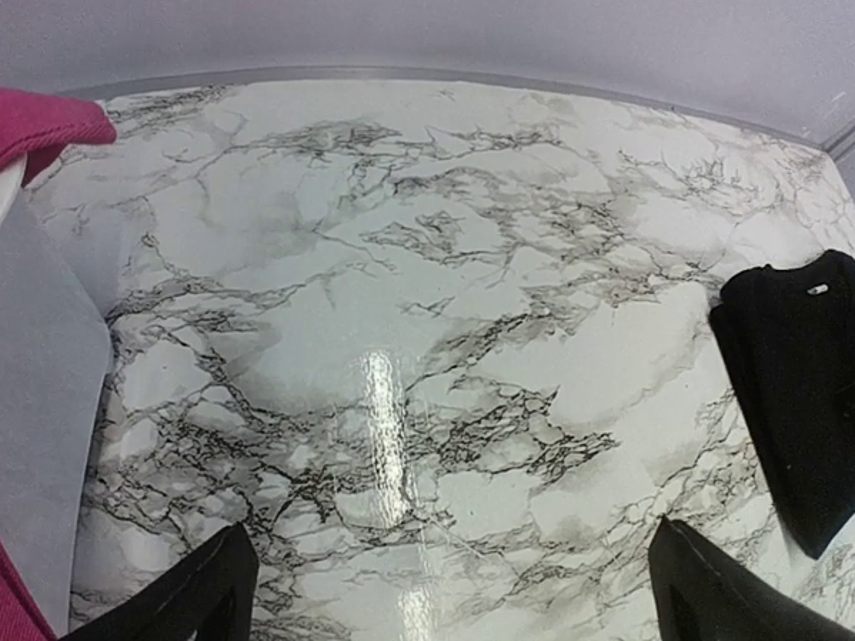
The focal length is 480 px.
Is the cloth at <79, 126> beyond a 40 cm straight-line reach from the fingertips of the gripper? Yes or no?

no

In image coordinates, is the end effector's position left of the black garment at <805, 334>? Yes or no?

yes

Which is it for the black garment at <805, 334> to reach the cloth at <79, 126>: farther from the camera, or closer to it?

closer

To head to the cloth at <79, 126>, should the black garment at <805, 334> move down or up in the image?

up

